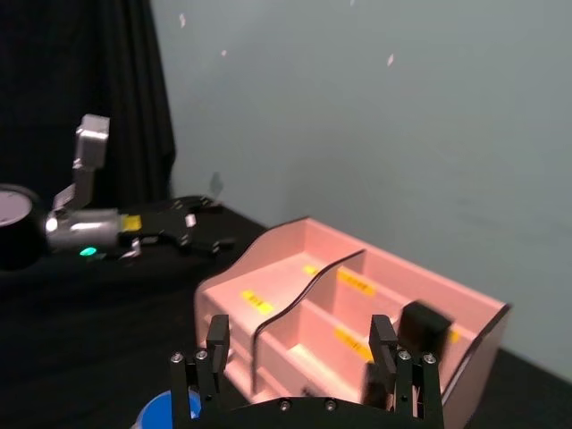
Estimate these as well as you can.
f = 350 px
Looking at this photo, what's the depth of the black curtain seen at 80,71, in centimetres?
89.0 cm.
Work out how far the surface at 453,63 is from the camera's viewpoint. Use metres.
0.455 m.
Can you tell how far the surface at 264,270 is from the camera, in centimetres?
48.0 cm.
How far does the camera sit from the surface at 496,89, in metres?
0.427 m.
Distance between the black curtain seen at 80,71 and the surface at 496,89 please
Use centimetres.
93.0 cm.
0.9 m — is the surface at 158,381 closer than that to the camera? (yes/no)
Yes.
